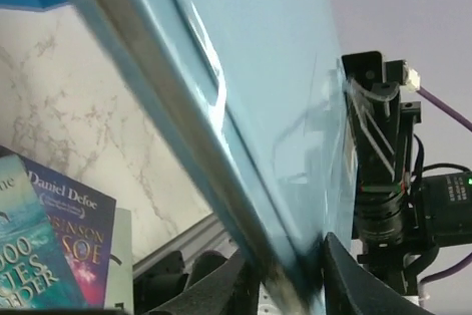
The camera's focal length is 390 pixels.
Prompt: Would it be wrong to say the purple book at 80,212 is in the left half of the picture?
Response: no

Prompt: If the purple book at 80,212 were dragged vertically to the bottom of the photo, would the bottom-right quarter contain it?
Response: no

